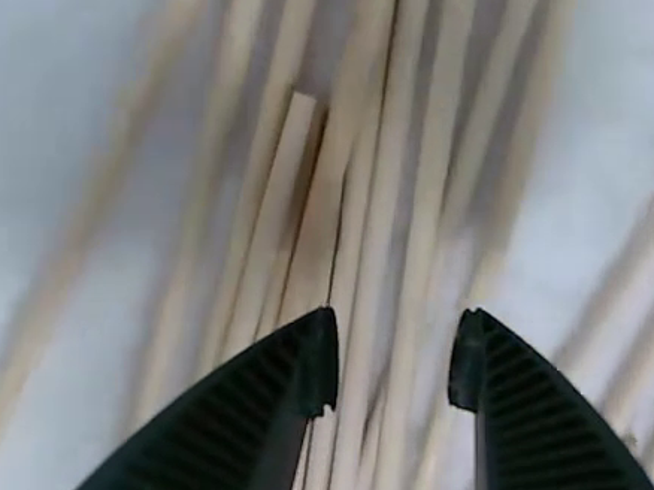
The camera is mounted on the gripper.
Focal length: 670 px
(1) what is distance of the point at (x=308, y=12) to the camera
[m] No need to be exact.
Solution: Close to 0.13 metres.
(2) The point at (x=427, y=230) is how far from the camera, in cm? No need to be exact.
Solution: Roughly 14 centimetres from the viewpoint.
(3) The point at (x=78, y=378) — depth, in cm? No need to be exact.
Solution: About 15 centimetres from the camera.
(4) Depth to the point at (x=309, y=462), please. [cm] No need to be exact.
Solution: Approximately 16 centimetres.
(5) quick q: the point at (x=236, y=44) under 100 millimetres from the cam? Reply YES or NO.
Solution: NO
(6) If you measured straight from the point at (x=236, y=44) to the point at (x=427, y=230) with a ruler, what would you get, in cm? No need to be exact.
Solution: About 5 centimetres.
